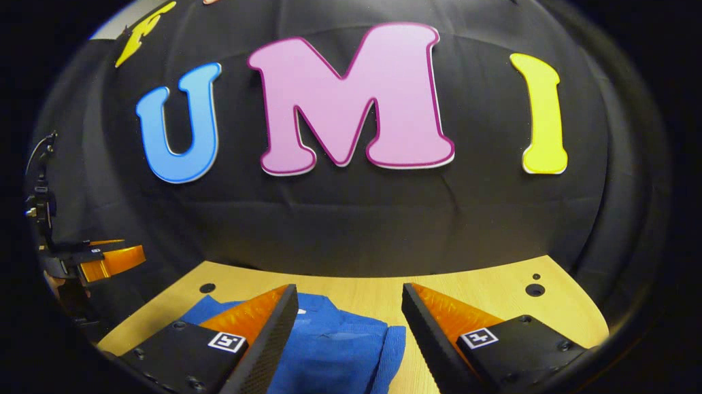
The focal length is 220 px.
- measured depth of the spot at pixel (211, 253): 573 mm
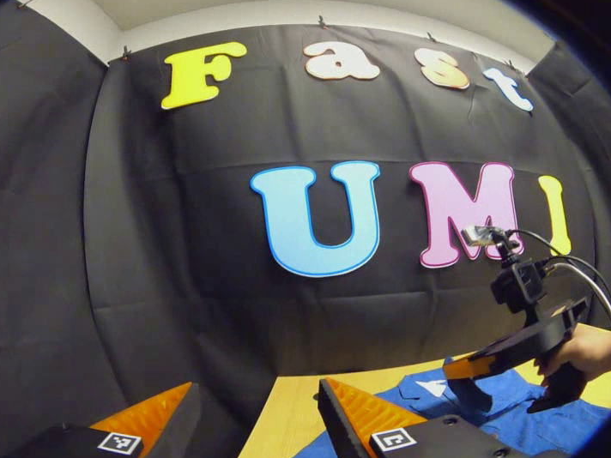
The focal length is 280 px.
- measured depth of the wooden table at (289, 428): 398 mm
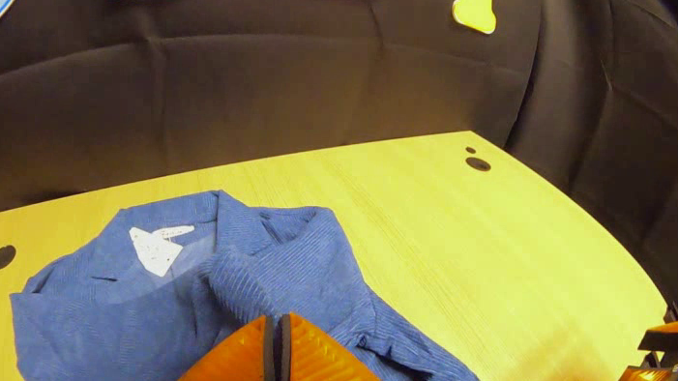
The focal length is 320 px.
- measured depth of the white label at (158, 247): 328 mm
